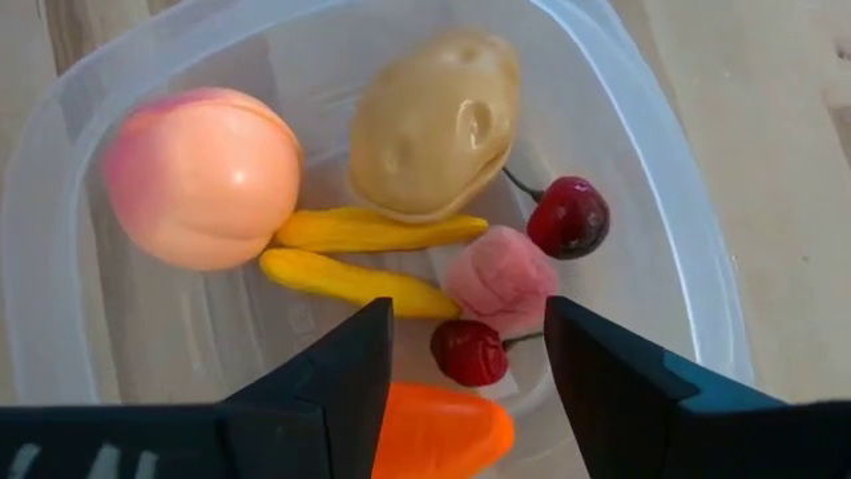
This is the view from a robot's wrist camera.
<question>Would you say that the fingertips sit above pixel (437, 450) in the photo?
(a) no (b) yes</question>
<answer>(b) yes</answer>
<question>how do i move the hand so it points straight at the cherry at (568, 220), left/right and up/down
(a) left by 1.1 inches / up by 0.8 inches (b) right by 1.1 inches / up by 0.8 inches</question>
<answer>(b) right by 1.1 inches / up by 0.8 inches</answer>
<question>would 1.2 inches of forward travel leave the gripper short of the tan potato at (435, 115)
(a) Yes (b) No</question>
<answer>(b) No</answer>
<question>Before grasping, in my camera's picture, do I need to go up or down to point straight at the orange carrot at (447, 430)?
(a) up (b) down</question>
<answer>(b) down</answer>
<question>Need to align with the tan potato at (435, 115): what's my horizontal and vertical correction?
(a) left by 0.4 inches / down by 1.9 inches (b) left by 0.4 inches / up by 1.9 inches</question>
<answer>(b) left by 0.4 inches / up by 1.9 inches</answer>
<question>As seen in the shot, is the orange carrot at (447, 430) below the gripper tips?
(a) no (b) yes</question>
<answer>(b) yes</answer>
